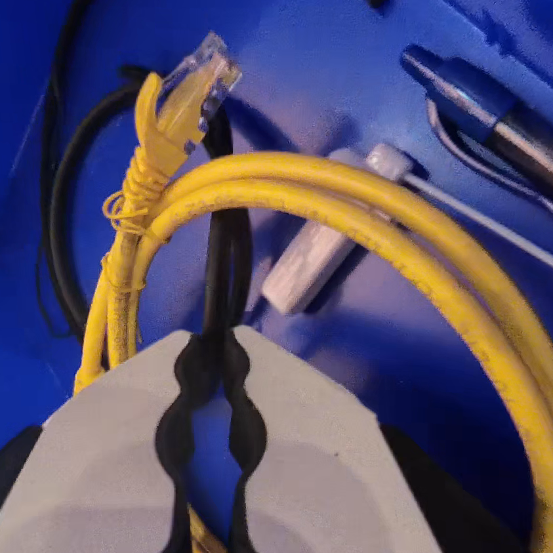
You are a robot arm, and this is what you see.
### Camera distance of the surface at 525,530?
Approx. 12.7 centimeters

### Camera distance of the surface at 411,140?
Approx. 14.3 centimeters

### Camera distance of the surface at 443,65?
Approx. 12.9 centimeters

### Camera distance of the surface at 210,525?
Approx. 17.6 centimeters

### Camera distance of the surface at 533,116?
Approx. 12.3 centimeters

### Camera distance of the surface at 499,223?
Approx. 12.7 centimeters

